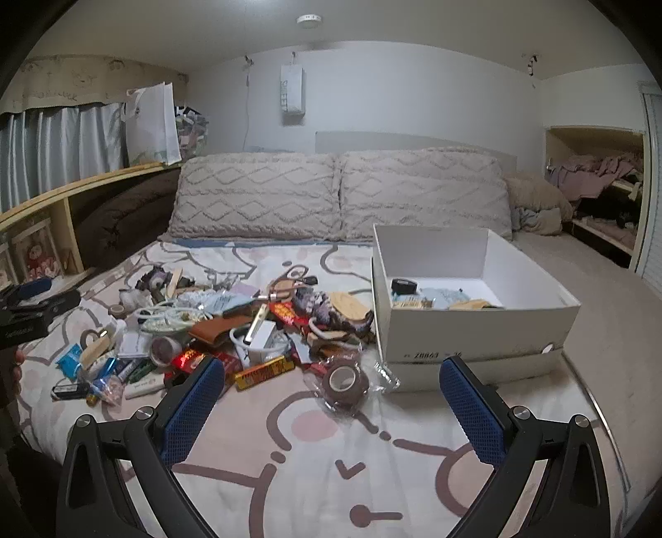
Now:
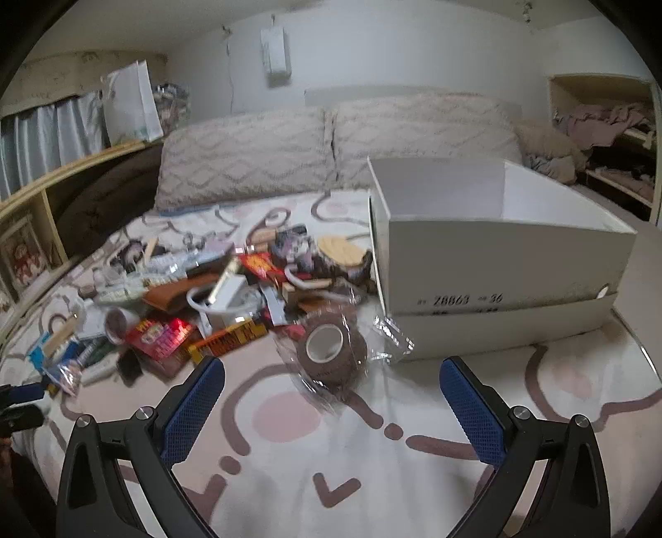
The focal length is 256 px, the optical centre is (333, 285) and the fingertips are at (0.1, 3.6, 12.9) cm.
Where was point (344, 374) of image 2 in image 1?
[354, 399]
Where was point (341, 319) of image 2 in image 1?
[354, 363]
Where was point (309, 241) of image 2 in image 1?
[324, 296]
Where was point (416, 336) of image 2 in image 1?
[402, 376]
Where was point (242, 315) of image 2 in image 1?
[276, 354]
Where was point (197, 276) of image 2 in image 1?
[232, 316]
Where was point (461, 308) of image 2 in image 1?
[433, 360]
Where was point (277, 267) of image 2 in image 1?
[299, 316]
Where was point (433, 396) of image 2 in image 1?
[412, 416]
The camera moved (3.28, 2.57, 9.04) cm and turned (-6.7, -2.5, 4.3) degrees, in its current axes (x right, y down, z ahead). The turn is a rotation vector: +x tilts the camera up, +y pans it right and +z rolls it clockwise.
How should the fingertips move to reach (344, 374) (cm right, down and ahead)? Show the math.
Same point in image 1: (354, 399)
Lens distortion: too large to triangulate
Estimated depth ≈ 15.8 cm
Right of the camera ≈ 0.7 cm
Down from the camera ≈ 5.8 cm
Offset = (right, down, depth) - fingertips = (0.7, 5.8, 15.8) - (0.1, 3.6, 12.9) = (0.6, 2.2, 2.9) cm
If I closed now, would that point be between the fingertips? no
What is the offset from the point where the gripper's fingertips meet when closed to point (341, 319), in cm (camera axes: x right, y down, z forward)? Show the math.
Same point in image 1: (354, 363)
Lens distortion: small
Without the rotation = (354, 363) rotated by (6.7, 2.5, -4.3) degrees = (369, 329)
Disparity in x = 369 - 341 = 28 px
Pixels from centre = 369 - 333 = 36 px
Depth = (focal length · move right - pixels from centre · move ahead) / disparity = (256 · 3.28 - 36 · 9.04) / 28 = (839.68 - 325.44) / 28 = 514.24 / 28 = 18.4 cm
Right of the camera = (x - centre x) · depth / focal length = (341 - 333) · 18.4 / 256 = 0.6 cm
Down from the camera = (y - centre y) · depth / focal length = (319 - 285) · 18.4 / 256 = 2.4 cm
Offset = (right, down, depth) - fingertips = (0.6, 2.4, 18.4) - (0.1, 3.6, 12.9) = (0.5, -1.2, 5.5) cm
If I closed now, would that point be between the fingertips? no
